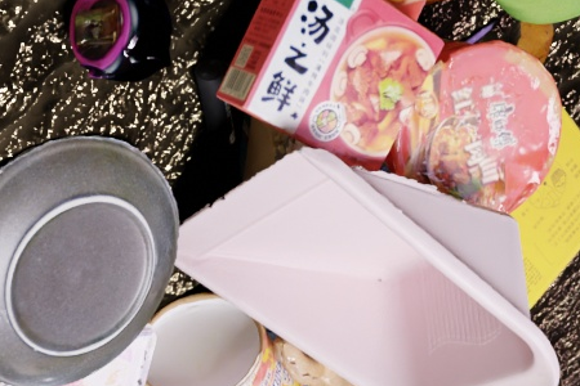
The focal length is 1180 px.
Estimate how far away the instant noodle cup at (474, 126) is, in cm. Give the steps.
Opposite edges: (515, 45), (453, 196)
True size across the line of sight ~ 12.5 cm
Size in the image = sqrt((515 - 453)**2 + (196 - 45)**2) = 163 px
Depth = focal length * true size / size in the image = 1180 * 12.5 / 163 = 90.5 cm
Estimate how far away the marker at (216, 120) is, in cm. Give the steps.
Opposite edges: (209, 60), (235, 184)
True size across the line of sight ~ 8.9 cm
Size in the image = sqrt((235 - 209)**2 + (184 - 60)**2) = 127 px
Depth = focal length * true size / size in the image = 1180 * 8.9 / 127 = 82.7 cm
